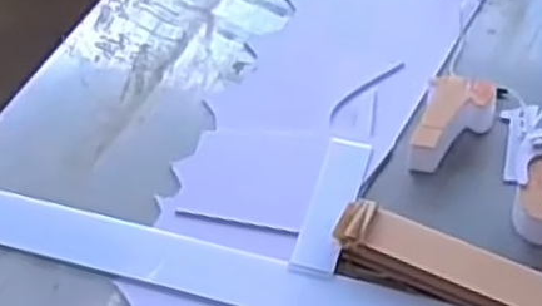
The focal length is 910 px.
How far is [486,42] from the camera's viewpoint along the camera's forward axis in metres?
0.901

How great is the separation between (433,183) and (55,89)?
384 mm

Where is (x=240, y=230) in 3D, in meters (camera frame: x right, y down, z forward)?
(-0.026, 0.068, 0.812)

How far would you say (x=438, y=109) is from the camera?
80.8cm

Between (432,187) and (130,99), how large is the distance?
306 mm

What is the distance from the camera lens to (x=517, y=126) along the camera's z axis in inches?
32.92

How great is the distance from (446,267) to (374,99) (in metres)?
0.195

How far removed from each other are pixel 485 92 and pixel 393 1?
0.175 metres

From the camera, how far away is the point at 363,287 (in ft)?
2.497

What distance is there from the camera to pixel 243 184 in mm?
828

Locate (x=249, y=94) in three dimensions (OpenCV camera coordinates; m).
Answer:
(-0.020, -0.057, 0.892)

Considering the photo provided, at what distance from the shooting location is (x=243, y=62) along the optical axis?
0.916 meters

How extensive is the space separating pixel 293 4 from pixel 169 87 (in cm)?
16.0

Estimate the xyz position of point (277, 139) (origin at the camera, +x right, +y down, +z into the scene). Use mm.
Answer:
(6, -12, 854)

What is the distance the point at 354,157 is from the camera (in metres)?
0.831

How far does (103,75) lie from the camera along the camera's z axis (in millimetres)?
923

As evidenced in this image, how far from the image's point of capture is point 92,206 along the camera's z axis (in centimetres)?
84.2

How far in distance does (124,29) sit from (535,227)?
18.30 inches
